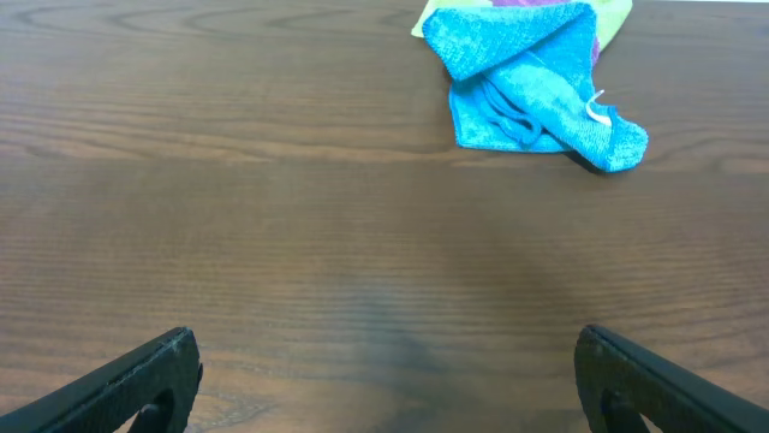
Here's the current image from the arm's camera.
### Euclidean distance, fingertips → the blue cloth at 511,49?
About 11.9 inches from the blue cloth at 511,49.

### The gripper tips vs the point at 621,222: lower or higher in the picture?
In the picture, the gripper tips appear lower than the point at 621,222.

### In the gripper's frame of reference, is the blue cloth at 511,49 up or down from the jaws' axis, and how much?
You'd move 2.4 inches up.

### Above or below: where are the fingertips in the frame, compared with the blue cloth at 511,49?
The fingertips appear below the blue cloth at 511,49 in the frame.

